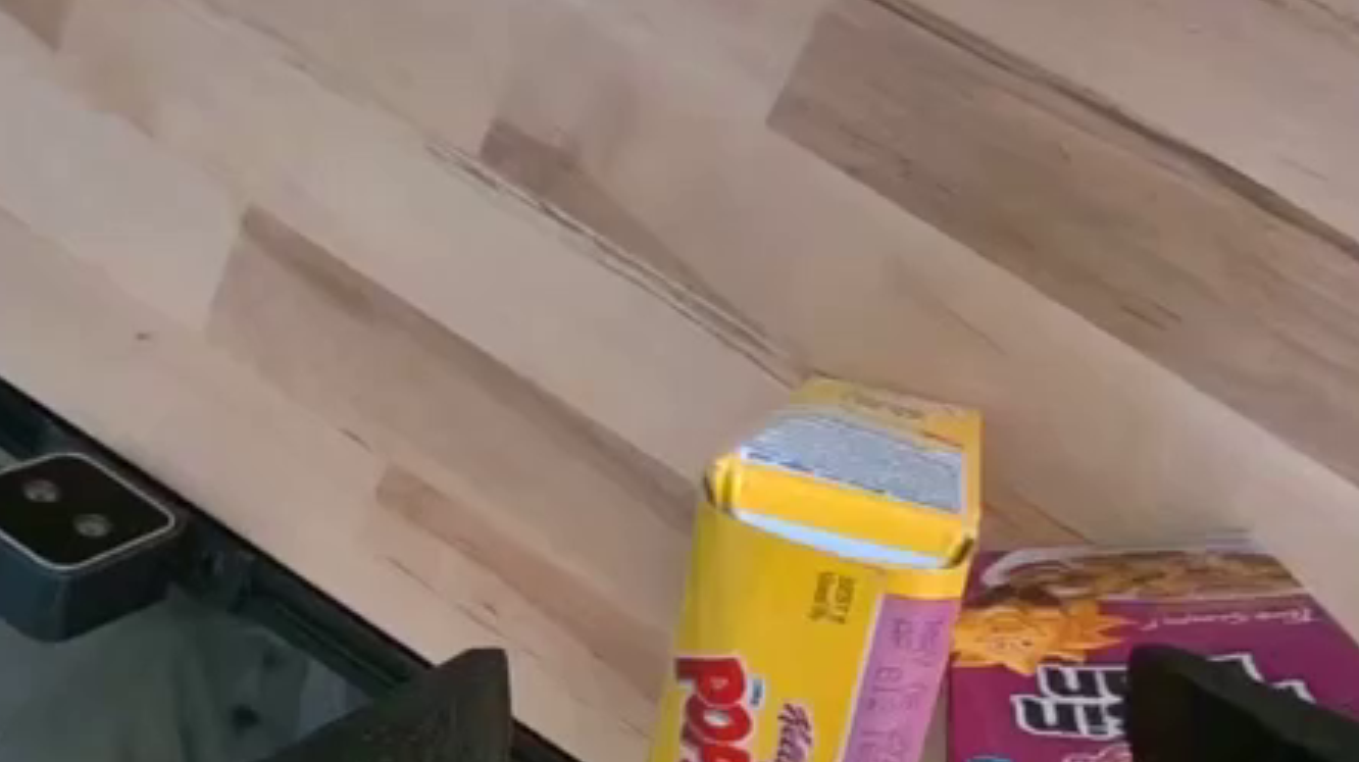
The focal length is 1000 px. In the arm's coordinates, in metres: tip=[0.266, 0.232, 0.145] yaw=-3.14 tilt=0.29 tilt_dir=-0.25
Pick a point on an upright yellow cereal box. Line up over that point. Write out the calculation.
Upright yellow cereal box: at (806, 699)
Going straight down, the gripper lands at: (870, 599)
Error right in the image ≈ -0.008 m
Error up in the image ≈ -0.016 m
Image right, in the arm's axes = (cos(yaw), sin(yaw)) = (cos(-3.14), sin(-3.14)) = (-1.000, -0.002)
Image up, in the arm's axes = (-sin(yaw), cos(yaw)) = (0.002, -1.000)
Move = error right × image right + error up × image up = -0.008 × (-1.000, -0.002) + (-0.016) × (0.002, -1.000) = (0.008, 0.016) m
Target = tip + move = (0.266, 0.232) + (0.008, 0.016) = (0.274, 0.248) m
Distance to move = √(0.008² + 0.016²) = 0.018 m
Lined up before moving (within 0.02 m)? 0.018 < 0.02, so yes
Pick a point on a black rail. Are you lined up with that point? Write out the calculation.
Black rail: at (197, 546)
Going straight down, the gripper lands at: (870, 599)
Error right in the image ≈ -0.227 m
Error up in the image ≈ -0.049 m (measured in the arm's xy plane; from this camera angle, the point appears above the landing spot)
Image right, in the arm's axes = (cos(yaw), sin(yaw)) = (cos(-3.14), sin(-3.14)) = (-1.000, -0.002)
Image up, in the arm's axes = (-sin(yaw), cos(yaw)) = (0.002, -1.000)
Move = error right × image right + error up × image up = -0.227 × (-1.000, -0.002) + (-0.049) × (0.002, -1.000) = (0.227, 0.049) m
Target = tip + move = (0.266, 0.232) + (0.227, 0.049) = (0.493, 0.281) m
Distance to move = √(0.227² + 0.049²) = 0.232 m
Lined up (within 0.02 m)? 0.232 ≥ 0.02, so no
